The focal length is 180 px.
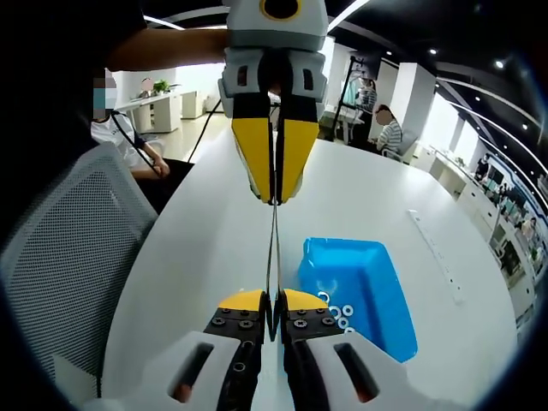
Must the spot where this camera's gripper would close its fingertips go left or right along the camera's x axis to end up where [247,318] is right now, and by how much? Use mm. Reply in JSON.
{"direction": "left", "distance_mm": 17}

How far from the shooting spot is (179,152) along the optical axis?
206.1 cm

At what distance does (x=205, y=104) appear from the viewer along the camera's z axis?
11.931 feet

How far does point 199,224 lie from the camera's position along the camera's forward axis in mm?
270

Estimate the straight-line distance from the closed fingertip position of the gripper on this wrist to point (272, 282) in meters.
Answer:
0.095

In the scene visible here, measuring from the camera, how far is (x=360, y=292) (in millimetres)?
213

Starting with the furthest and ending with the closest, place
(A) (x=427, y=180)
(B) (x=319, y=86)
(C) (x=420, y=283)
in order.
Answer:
(A) (x=427, y=180) > (C) (x=420, y=283) > (B) (x=319, y=86)

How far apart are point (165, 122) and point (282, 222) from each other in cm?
340.8

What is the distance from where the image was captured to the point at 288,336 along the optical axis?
63 mm

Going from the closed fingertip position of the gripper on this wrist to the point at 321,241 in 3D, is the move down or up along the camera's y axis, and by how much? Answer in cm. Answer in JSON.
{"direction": "up", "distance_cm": 2.2}

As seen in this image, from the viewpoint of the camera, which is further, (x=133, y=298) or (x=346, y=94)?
(x=346, y=94)

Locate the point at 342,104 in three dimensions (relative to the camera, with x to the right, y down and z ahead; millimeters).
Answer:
(705, -1097, 1562)

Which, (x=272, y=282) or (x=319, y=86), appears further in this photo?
(x=272, y=282)

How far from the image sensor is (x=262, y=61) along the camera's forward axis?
0.103 metres

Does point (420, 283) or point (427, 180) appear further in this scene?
point (427, 180)

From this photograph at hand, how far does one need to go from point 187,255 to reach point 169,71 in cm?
458.0

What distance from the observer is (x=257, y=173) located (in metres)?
0.092

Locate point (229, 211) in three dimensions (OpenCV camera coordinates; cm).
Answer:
(-7.8, 0.4, 30.4)

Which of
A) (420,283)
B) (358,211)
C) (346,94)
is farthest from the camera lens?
(346,94)

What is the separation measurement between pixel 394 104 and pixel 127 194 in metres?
4.714

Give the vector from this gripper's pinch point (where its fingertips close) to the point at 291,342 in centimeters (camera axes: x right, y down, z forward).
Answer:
(0.2, -0.9, -6.8)

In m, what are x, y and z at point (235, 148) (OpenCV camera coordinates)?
(-0.120, -0.185, 0.521)

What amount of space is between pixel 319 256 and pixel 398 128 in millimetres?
2052

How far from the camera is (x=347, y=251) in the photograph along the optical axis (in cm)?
22.4

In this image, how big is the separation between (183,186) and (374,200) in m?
0.450

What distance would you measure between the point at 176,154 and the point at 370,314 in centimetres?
246.0

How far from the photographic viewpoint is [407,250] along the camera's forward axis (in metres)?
0.290
